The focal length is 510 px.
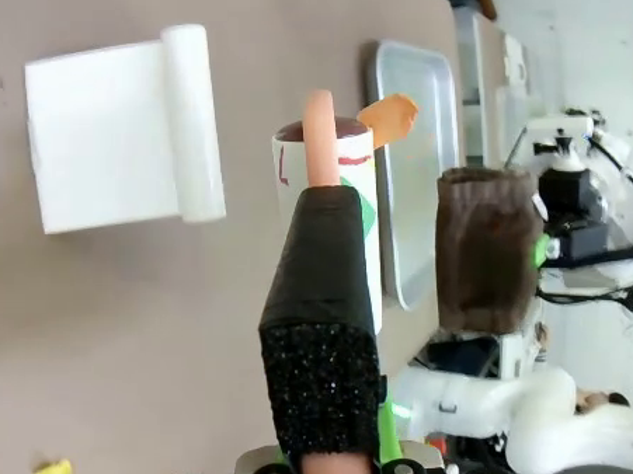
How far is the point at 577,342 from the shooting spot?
11.196 ft

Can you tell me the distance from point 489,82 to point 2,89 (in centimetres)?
187.4

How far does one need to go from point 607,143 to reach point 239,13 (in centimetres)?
186.4

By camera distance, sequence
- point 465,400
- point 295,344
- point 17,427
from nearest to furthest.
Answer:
point 295,344 < point 17,427 < point 465,400

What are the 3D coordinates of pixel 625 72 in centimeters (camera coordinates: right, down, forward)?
(207.1, -111.1, 286.4)

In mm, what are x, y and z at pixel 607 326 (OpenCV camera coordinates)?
(2120, 630, 3266)

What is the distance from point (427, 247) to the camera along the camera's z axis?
812mm

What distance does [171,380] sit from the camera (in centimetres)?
37.1

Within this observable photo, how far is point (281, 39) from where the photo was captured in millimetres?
471

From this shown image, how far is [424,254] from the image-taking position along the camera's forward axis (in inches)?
31.70

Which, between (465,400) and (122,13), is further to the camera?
(465,400)

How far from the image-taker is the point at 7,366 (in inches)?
10.08

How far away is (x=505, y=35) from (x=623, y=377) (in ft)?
8.881

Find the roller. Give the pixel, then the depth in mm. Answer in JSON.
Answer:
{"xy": [329, 177], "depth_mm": 161}

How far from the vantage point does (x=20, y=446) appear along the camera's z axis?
0.851 ft

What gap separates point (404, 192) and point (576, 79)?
3.024 meters

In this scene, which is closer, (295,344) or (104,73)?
(295,344)

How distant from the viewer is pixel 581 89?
3.050 metres

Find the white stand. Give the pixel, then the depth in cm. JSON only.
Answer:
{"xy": [120, 125], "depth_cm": 27.2}
